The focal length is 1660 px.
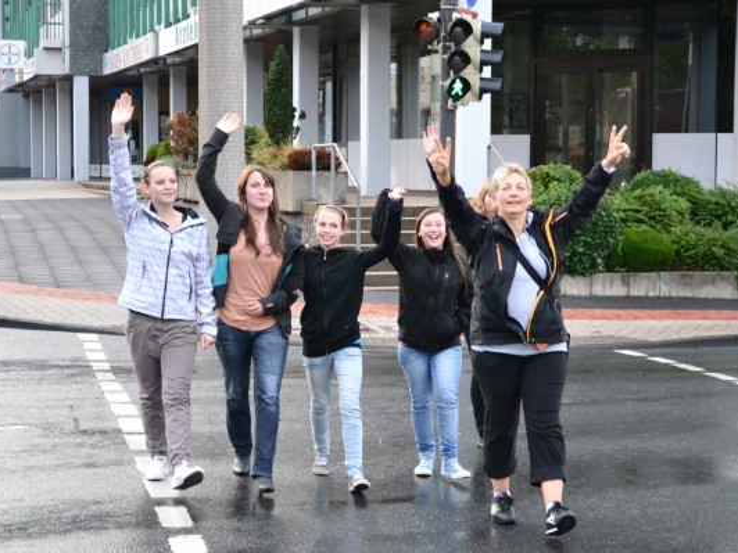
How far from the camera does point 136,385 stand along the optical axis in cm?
1376

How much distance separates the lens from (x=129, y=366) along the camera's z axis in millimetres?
15142

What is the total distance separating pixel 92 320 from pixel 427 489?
32.9ft

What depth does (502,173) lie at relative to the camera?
8267 mm

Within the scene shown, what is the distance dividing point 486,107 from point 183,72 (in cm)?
2711

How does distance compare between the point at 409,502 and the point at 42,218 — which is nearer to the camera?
the point at 409,502

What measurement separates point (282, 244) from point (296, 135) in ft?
69.0

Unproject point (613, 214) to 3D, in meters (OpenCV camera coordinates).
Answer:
(3.40, -0.87, 23.03)

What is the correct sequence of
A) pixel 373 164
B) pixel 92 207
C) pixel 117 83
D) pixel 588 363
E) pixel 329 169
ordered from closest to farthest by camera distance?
pixel 588 363
pixel 329 169
pixel 373 164
pixel 92 207
pixel 117 83

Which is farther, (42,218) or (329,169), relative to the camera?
(42,218)

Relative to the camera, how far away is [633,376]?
15.0 metres

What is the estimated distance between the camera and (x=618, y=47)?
31731 millimetres

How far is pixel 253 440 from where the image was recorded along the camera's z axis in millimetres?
10610

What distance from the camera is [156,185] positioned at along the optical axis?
9.14 metres

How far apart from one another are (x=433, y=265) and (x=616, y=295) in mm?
13421

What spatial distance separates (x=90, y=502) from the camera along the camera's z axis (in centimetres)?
875

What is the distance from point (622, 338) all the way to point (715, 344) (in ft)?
3.49

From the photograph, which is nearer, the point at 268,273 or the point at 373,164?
the point at 268,273

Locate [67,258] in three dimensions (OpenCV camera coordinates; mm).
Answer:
(-4778, -286, 26382)

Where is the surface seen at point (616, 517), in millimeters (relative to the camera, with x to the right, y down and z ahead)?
(1271, 1239, 8518)

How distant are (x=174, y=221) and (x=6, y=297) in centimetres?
1205

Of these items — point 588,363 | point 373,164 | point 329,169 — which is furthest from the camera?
point 373,164

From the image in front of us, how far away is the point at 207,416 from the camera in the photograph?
1195 centimetres
